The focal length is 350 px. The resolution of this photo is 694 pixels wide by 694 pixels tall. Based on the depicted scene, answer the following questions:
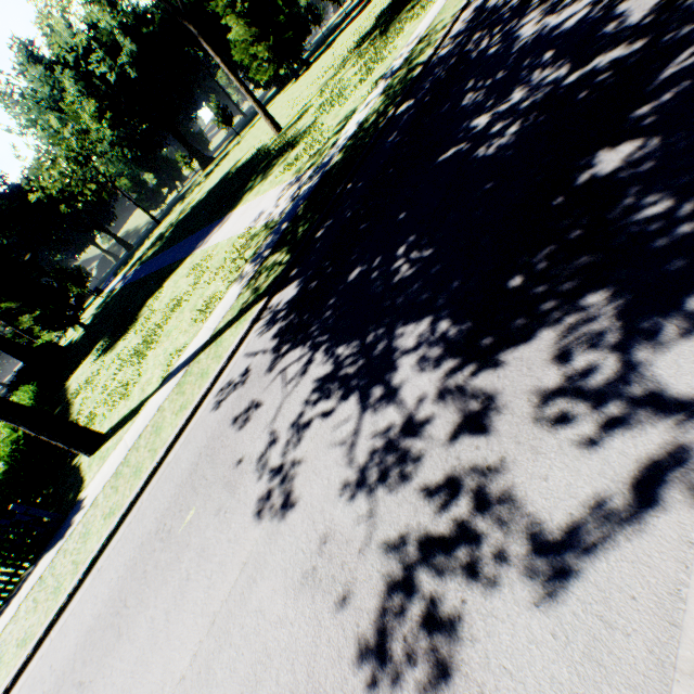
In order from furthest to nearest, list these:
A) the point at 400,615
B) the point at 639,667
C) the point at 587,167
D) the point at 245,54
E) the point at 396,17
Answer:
the point at 245,54 > the point at 396,17 > the point at 587,167 > the point at 400,615 > the point at 639,667

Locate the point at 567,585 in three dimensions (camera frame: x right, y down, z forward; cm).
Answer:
(164, 177, 257)

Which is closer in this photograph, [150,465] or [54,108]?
[150,465]

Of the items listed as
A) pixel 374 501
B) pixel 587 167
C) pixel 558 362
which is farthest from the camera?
pixel 587 167

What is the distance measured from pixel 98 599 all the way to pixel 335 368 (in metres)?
6.24

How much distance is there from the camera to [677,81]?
4645 millimetres

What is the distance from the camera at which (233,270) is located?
13.4 m

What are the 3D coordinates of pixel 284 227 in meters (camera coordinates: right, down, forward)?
(-2.16, -4.15, 12.02)

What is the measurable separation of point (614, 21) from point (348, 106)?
42.8ft

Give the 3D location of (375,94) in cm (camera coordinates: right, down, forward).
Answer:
(120, -1054, 1450)

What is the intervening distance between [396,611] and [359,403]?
243 centimetres

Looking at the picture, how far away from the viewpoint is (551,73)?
267 inches

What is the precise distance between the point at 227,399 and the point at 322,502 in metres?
4.12

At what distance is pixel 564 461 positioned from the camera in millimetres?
3023

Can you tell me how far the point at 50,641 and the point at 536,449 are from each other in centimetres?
950

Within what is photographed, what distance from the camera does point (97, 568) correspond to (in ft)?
23.4

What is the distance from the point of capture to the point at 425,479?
3723 millimetres

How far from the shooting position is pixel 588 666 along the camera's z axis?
229 cm

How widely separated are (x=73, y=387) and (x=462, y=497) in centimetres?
2608

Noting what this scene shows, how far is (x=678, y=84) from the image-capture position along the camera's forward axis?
15.1ft

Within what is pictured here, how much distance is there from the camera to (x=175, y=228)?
39.8 m

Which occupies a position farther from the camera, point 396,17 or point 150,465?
point 396,17

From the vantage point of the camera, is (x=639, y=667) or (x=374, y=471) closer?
(x=639, y=667)
